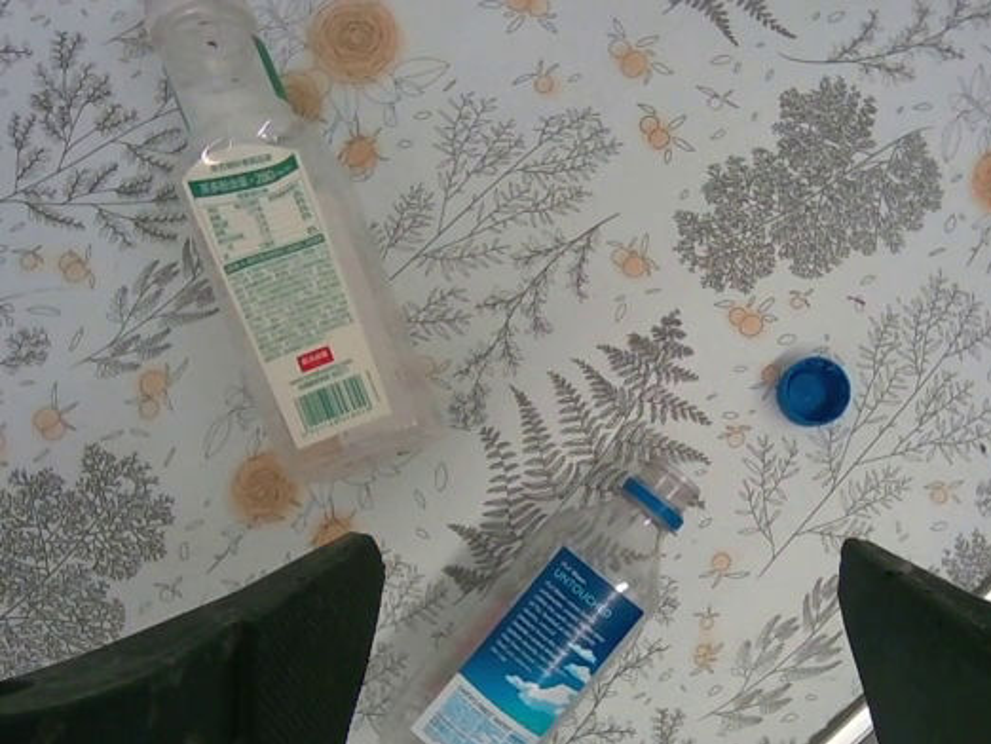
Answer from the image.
- If the white-and-green bottle at x=285, y=285 is towed to the left on screen, is it being pulled toward the blue-label bottle at x=542, y=655?
- No
- If I'm looking into the lens and want the loose blue cap at x=813, y=388 moved next to the white-and-green bottle at x=285, y=285, do I move it to my right or left?
- Right
- Which side of the blue-label bottle at x=542, y=655 is the inner side, facing the loose blue cap at x=813, y=388, in the image, left or right?
- Right
